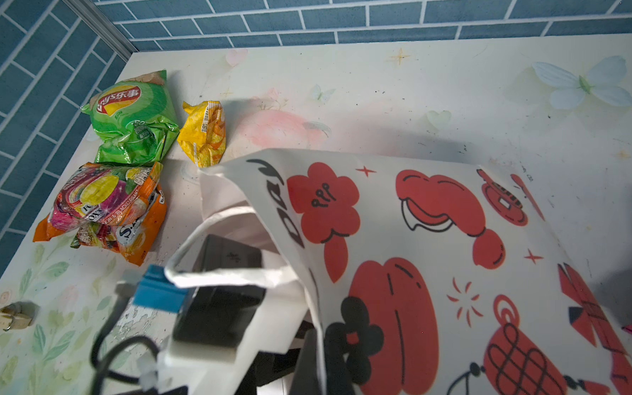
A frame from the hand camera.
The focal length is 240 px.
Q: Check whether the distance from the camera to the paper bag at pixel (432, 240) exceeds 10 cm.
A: yes
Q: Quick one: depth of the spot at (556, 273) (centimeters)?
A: That's 15.6 cm.
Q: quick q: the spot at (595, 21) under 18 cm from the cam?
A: no
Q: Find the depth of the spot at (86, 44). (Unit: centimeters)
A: 56.9 cm from the camera.
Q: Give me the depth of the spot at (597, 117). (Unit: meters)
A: Somewhere near 0.306 m.
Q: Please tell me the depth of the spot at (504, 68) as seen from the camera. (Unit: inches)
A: Close to 14.2 in.
